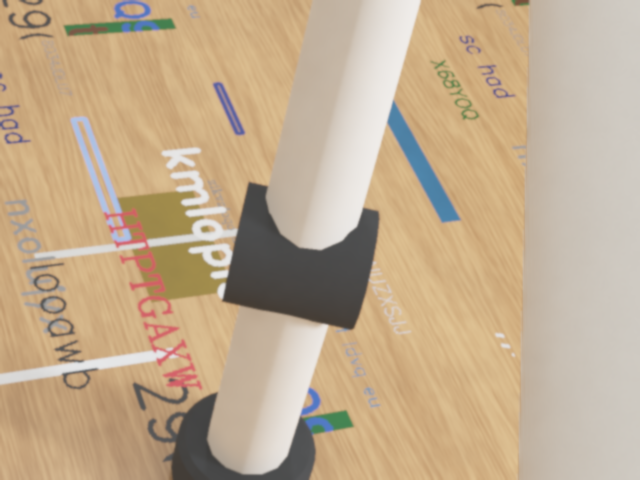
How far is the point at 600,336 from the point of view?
0.756 ft

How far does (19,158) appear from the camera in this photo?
100.3 cm

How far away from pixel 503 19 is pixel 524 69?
0.064 meters

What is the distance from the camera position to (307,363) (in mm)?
760

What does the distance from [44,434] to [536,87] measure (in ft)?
2.077

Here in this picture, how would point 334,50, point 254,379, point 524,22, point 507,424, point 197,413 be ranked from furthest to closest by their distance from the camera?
point 524,22
point 507,424
point 197,413
point 254,379
point 334,50

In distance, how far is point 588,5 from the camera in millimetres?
262

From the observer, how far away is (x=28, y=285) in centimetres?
92.7

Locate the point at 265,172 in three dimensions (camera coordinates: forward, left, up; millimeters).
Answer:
(1043, 38, 48)

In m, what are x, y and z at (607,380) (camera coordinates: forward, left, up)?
(0.226, -0.044, -0.022)

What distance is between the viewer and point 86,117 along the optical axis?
1045 millimetres

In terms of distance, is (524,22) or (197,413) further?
(524,22)

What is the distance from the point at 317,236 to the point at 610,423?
475 millimetres

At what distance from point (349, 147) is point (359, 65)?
1.62 inches

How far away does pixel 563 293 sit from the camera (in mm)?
239

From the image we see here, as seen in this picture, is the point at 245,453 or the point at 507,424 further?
the point at 507,424

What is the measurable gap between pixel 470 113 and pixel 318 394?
12.44 inches

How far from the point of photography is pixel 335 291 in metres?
0.702

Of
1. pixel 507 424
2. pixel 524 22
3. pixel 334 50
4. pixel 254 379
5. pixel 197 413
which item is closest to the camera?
pixel 334 50

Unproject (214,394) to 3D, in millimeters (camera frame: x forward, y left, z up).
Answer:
(854, 61, -89)

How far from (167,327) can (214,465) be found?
134 millimetres

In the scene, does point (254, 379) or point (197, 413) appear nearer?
point (254, 379)

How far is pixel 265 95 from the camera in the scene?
3.612 feet
